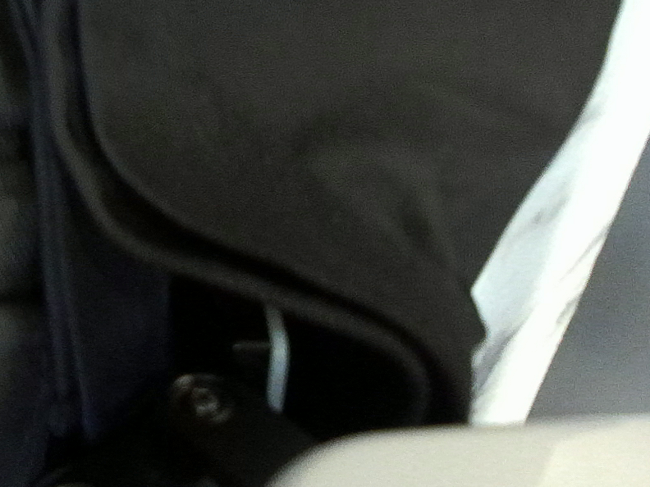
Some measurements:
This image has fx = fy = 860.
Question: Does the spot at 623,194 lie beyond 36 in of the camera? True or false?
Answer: false

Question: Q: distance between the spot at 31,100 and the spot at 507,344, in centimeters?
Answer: 32.6 cm

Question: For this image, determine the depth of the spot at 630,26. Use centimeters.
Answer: 34.2 cm

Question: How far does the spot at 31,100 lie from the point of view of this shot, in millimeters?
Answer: 115 mm

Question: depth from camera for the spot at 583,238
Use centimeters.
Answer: 42.9 cm

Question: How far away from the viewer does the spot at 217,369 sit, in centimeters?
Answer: 12.0 cm

